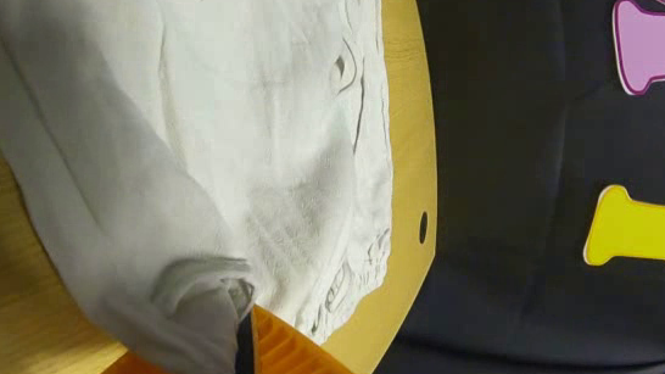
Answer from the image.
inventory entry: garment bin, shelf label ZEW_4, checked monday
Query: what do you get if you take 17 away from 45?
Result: 28
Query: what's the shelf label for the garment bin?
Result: the shelf label is ZEW_4.
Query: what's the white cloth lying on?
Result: it's lying on a light wooden surface.
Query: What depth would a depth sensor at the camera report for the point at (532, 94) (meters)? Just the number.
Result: 0.695
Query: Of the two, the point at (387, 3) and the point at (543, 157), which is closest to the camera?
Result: point at (387, 3)
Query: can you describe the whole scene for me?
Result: a crumpled white piece of fabric is spread over a light wood surface, with an orange ridged gripper part at the bottom touching it. to the right there's a dark black area with a pink shape and a yellow shape on it, both cut off by the edge of the photo.
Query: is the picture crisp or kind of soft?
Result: kind of soft and a bit grainy
